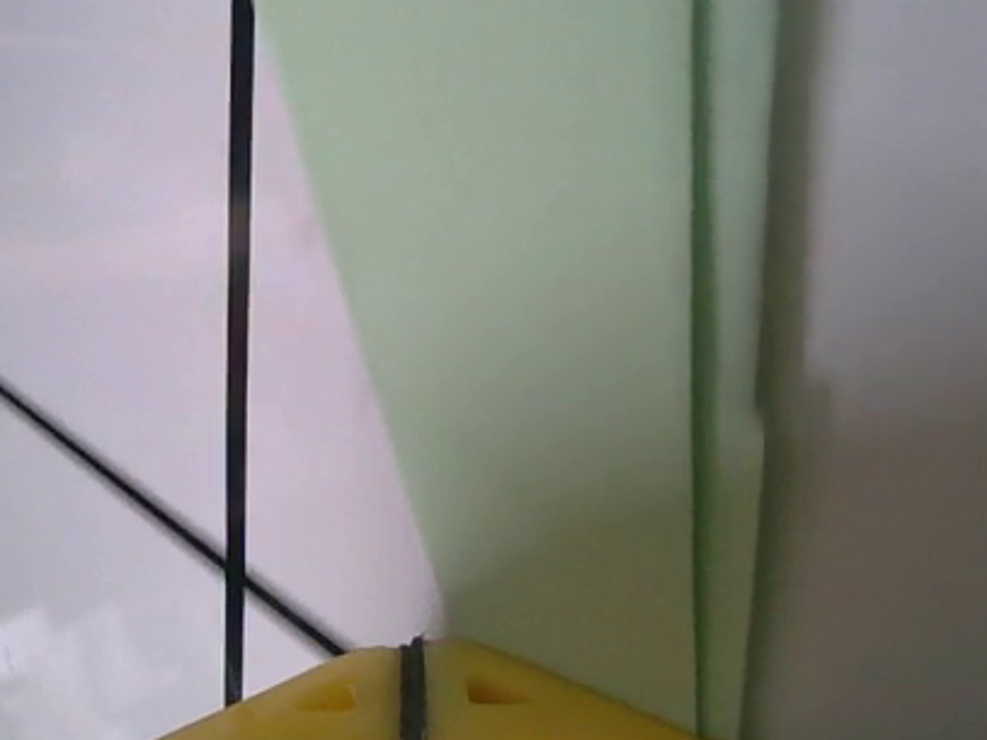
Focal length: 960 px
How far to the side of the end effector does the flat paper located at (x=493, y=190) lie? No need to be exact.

Right by 6 millimeters.

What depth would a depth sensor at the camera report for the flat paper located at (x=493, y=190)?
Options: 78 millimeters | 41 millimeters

78 millimeters

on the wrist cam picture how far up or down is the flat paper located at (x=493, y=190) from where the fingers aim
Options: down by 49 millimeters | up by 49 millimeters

up by 49 millimeters

